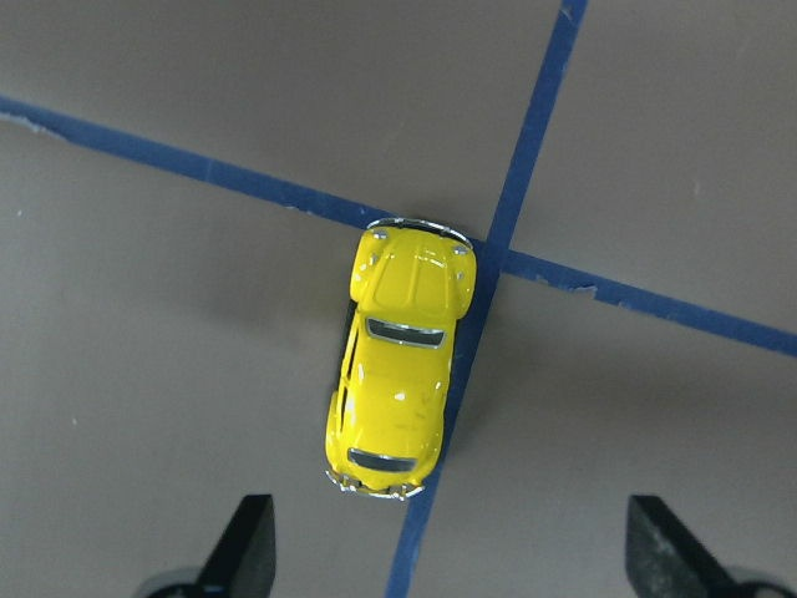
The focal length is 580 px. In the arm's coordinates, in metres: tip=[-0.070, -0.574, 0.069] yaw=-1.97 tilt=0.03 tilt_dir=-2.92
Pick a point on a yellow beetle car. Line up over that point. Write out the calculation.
Yellow beetle car: pixel (414, 274)
Going straight down, the gripper lands at: (435, 452)
Gap right in the picture: about -0.007 m
Gap up in the picture: about 0.062 m
Picture right, in the arm's axes = (cos(yaw), sin(yaw)) = (cos(-1.97), sin(-1.97)) = (-0.389, -0.921)
Picture up, in the arm's axes = (-sin(yaw), cos(yaw)) = (0.921, -0.389)
Move = gap right * picture right + gap up * picture up = -0.007 * (-0.389, -0.921) + 0.062 * (0.921, -0.389) = (0.060, -0.018) m
New position = tip + move = (-0.070, -0.574) + (0.060, -0.018) = (-0.010, -0.592) m
Distance to move = sqrt(0.060^2 + (-0.018)^2) = 0.063 m
Lined up before the move (within 0.02 m)? 0.063 >= 0.02, so no
